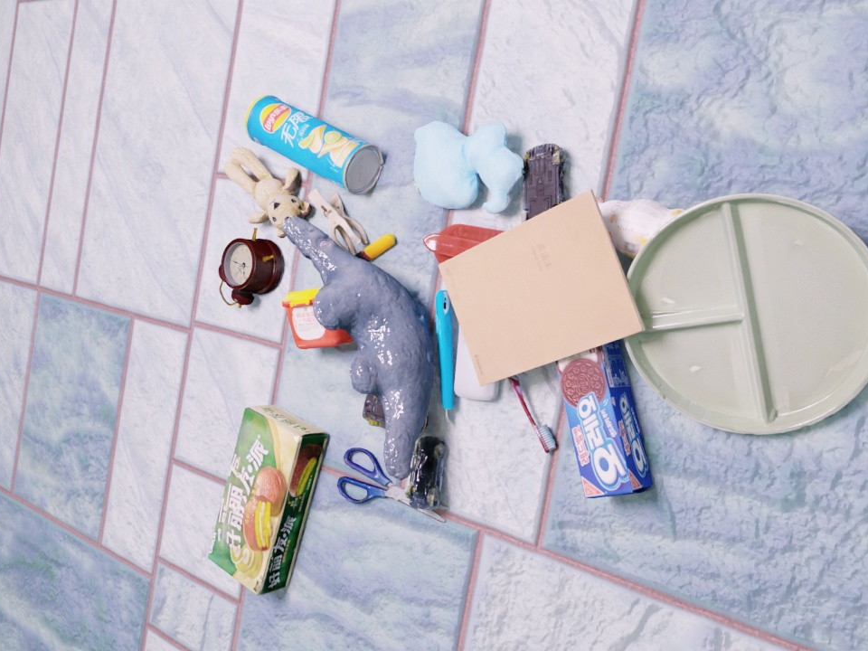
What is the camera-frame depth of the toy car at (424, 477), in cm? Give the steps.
Edges: (431, 435), (421, 509)
Real size parallel to the image plane ≈ 9.2 cm
Size in the image = sqrt((431 - 421)^2 + (509 - 435)^2) = 75 px
Focal length ≈ 830 px
Distance from the camera = focal length * real size / size in the image = 830 * 9.2 / 75 = 101.8 cm
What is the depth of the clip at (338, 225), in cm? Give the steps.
Edges: (314, 188), (360, 250)
Real size parallel to the image plane ≈ 10.4 cm
Size in the image = sqrt((360 - 314)^2 + (250 - 188)^2) = 77 px
Distance from the camera = focal length * real size / size in the image = 830 * 10.4 / 77 = 112.1 cm
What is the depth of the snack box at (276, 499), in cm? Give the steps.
Edges: (289, 413), (241, 583)
Real size parallel to the image plane ≈ 24.8 cm
Size in the image = sqrt((289 - 241)^2 + (583 - 413)^2) = 177 px
Distance from the camera = focal length * real size / size in the image = 830 * 24.8 / 177 = 116.3 cm
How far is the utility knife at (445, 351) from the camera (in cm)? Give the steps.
Edges: (443, 289), (445, 410)
Real size parallel to the image plane ≈ 14.8 cm
Size in the image = sqrt((445 - 443)^2 + (410 - 289)^2) = 121 px
Distance from the camera = focal length * real size / size in the image = 830 * 14.8 / 121 = 101.5 cm
